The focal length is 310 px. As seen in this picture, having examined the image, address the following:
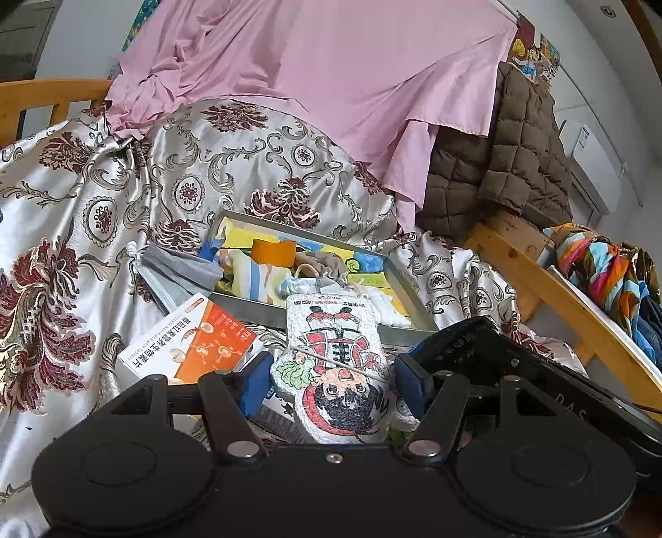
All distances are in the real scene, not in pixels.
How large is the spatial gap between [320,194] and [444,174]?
0.443 metres

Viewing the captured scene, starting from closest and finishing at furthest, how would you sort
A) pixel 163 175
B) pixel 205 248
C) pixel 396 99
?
1. pixel 205 248
2. pixel 163 175
3. pixel 396 99

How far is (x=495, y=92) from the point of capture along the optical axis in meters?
0.718

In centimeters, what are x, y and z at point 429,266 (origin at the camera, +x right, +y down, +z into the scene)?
(21.7, -4.5, 69.1)

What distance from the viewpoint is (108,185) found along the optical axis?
0.328 meters

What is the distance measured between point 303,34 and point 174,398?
3.708 ft

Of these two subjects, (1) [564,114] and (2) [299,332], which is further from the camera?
(1) [564,114]

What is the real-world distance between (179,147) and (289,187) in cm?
24.9

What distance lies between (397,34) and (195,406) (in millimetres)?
1271

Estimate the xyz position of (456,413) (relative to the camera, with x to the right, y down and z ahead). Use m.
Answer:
(0.032, 0.033, 0.071)

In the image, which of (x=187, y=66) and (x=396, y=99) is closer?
(x=187, y=66)

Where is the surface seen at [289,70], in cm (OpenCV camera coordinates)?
(-15.1, -70.5, 83.1)

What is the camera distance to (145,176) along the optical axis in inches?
16.79

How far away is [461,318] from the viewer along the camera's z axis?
1.736 ft

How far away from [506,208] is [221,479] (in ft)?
2.894

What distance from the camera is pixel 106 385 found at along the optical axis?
6.18 inches

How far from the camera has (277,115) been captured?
2.285ft

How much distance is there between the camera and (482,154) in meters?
0.784

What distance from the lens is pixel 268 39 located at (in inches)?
30.72

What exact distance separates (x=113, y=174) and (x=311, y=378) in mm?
442

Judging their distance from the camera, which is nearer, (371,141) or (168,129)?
(168,129)

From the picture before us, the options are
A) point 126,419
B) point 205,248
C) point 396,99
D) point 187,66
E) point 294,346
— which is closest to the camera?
point 126,419

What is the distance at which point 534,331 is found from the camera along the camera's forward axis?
0.599m
